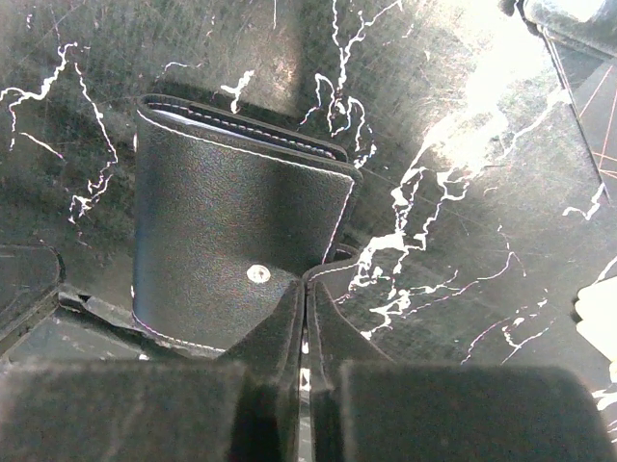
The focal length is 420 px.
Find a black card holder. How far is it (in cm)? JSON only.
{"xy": [249, 187], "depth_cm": 13.9}
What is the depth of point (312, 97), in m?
0.140
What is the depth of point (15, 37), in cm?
13.8
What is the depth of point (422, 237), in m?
0.167
